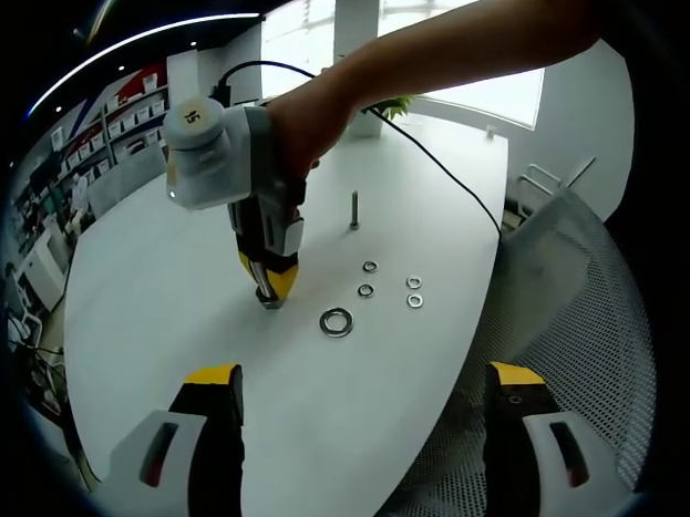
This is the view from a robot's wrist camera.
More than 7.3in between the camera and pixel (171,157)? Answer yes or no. no
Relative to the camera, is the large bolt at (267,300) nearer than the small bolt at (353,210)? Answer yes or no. yes
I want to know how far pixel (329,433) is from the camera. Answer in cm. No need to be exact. 15
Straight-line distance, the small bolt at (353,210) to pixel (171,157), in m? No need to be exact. 0.27
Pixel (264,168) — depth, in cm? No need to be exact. 14
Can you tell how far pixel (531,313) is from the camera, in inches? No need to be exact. 7
